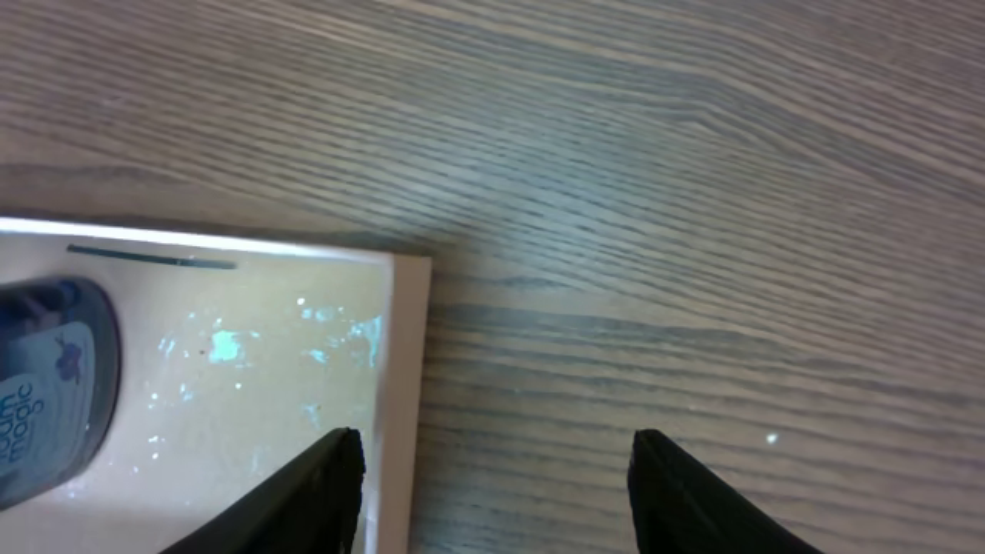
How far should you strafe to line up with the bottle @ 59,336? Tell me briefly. Should be 5.9 inches to the left.
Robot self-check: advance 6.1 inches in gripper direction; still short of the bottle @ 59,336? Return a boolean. False
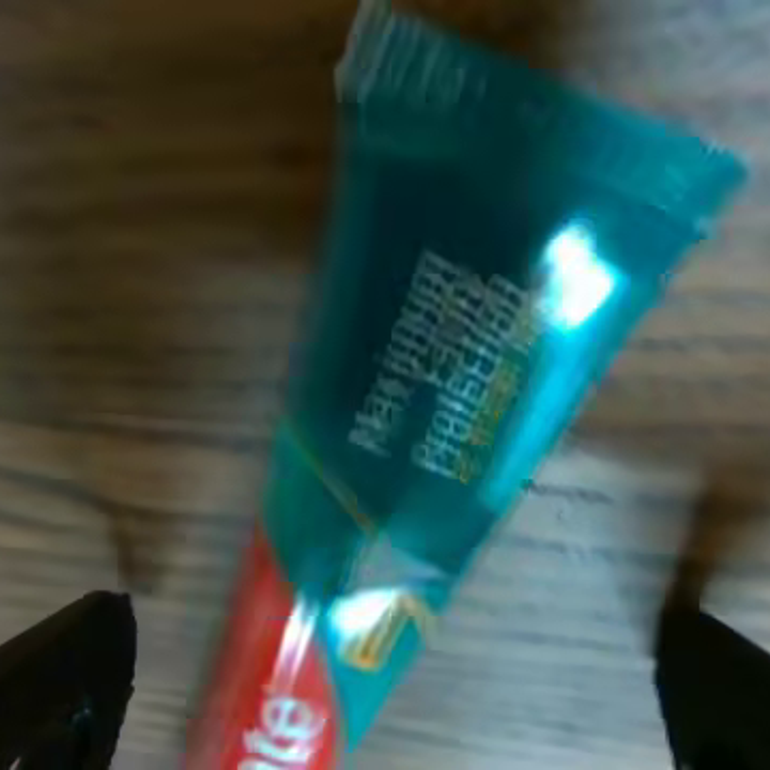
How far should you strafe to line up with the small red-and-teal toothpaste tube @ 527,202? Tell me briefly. Should be 0.5 inches to the right.
